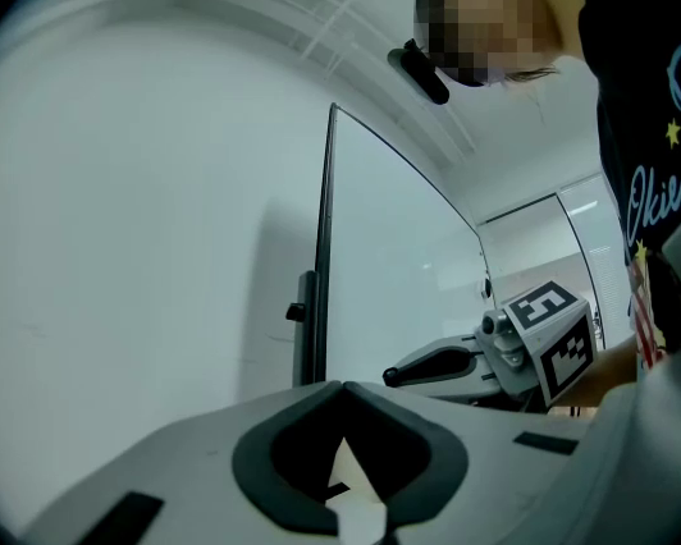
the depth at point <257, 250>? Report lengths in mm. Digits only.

544

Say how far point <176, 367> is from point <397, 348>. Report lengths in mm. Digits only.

487

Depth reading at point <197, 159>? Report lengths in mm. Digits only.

495

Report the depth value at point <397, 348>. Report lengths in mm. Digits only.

339

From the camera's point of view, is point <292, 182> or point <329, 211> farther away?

point <292, 182>

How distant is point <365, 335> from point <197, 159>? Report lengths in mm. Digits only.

708

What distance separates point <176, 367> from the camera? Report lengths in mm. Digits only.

332

